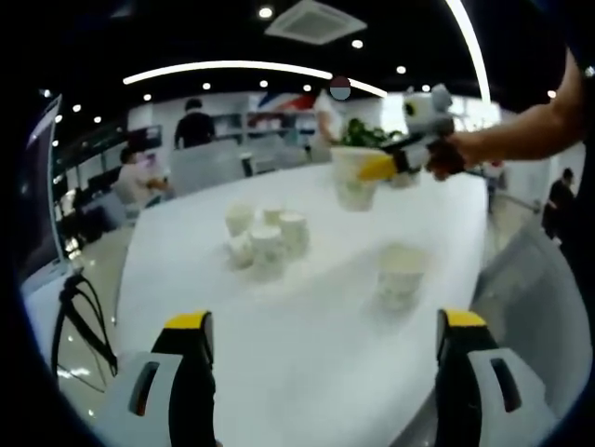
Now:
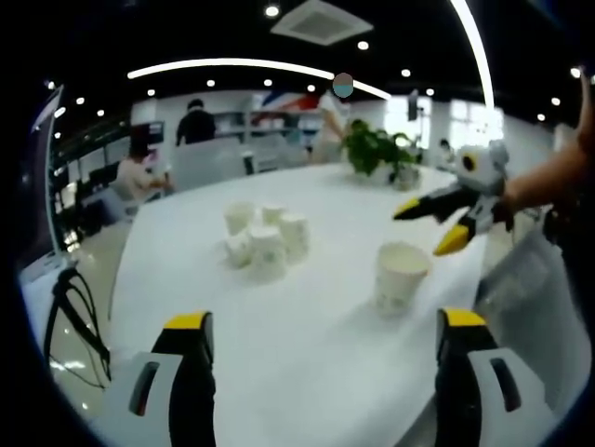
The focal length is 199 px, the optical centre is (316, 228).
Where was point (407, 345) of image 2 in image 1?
[409, 339]
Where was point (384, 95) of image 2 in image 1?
[380, 92]
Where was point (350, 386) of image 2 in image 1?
[355, 380]
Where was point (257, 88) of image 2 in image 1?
[253, 90]
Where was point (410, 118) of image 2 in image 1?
[406, 115]
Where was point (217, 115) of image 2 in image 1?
[214, 117]
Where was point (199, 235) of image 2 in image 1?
[200, 237]
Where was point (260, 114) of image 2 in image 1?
[257, 115]
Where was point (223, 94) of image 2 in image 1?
[219, 97]
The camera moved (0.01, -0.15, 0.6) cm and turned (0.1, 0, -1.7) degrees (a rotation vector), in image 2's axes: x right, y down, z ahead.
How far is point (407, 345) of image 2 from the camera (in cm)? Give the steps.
Same point in image 1: (409, 339)
Lens distortion: too large to triangulate
Depth ≈ 20.5 cm
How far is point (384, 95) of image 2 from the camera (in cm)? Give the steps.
Same point in image 1: (380, 92)
Lens distortion: too large to triangulate
Depth ≈ 477.8 cm
